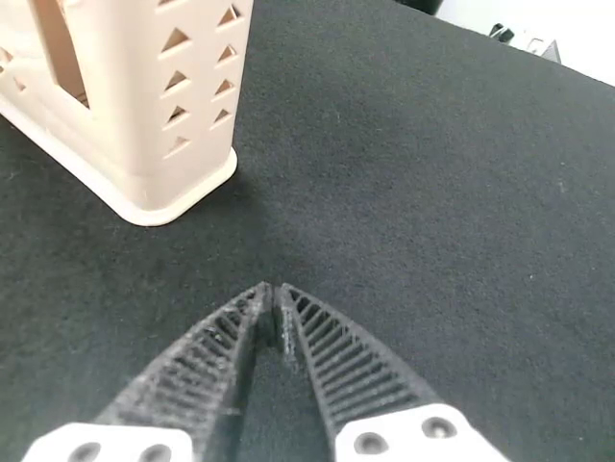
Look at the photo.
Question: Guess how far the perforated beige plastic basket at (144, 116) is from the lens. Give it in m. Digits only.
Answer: 0.153

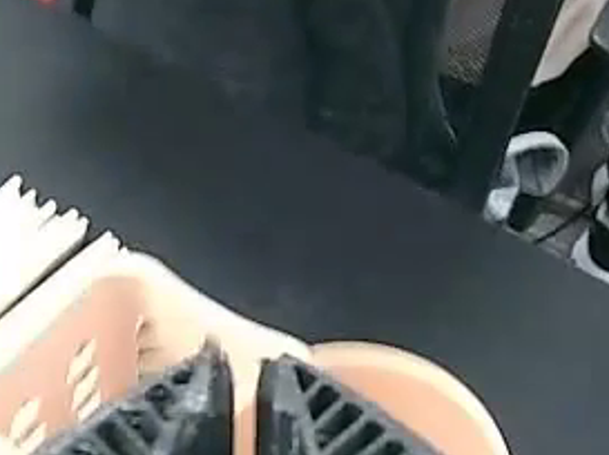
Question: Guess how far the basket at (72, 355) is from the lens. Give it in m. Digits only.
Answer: 0.317

